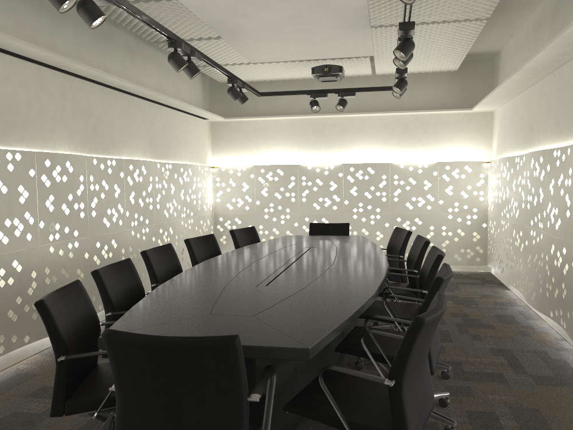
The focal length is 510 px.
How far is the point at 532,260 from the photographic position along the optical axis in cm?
437

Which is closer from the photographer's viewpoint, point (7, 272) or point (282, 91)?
point (7, 272)

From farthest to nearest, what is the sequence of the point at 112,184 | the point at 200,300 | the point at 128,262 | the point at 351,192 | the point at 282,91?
the point at 351,192, the point at 282,91, the point at 112,184, the point at 128,262, the point at 200,300

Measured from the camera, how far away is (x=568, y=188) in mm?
3484

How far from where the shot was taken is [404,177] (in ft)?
21.4

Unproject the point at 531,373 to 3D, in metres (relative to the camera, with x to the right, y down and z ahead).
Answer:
(1.48, 0.96, 3.09)

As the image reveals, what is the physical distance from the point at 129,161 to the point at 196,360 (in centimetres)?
364

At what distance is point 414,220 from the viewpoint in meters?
6.49

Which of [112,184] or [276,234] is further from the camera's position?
[276,234]

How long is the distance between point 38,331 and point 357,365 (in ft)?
7.18

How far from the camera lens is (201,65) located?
572 cm

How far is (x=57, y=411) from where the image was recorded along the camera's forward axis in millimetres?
1914

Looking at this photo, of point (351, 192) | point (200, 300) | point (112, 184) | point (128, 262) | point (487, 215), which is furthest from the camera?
point (351, 192)

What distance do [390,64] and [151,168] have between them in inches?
114

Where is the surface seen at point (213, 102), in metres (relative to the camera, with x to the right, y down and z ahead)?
(-1.02, -1.56, 7.08)

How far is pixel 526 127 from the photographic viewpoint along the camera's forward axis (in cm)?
482

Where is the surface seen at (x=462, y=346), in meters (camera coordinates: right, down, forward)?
(1.24, 0.93, 3.61)

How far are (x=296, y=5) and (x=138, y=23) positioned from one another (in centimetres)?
192

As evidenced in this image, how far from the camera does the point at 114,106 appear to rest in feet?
15.2

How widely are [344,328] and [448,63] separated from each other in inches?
184

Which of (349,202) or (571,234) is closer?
(571,234)

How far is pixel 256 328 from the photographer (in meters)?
1.84

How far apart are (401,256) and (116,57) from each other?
3.10 metres
